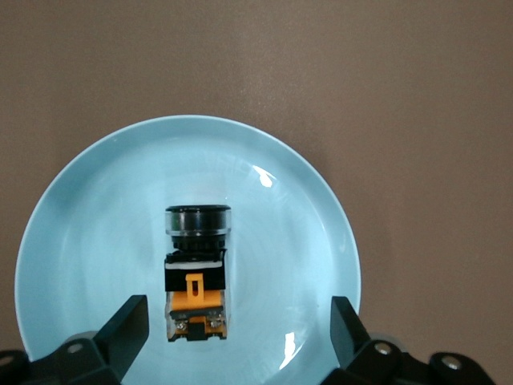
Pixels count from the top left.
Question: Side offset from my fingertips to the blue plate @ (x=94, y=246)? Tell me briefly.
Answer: 8.6cm to the left, approximately.

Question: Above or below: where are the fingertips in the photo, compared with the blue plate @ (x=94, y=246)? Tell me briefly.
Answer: The fingertips appear below the blue plate @ (x=94, y=246) in the photo.

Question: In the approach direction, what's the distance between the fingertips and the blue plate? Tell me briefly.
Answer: Close to 1.9cm.

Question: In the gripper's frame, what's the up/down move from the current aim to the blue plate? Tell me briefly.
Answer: 3.1cm up.

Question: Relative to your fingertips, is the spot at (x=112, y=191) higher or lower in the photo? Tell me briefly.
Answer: In the photo, the spot at (x=112, y=191) appears higher than the fingertips.

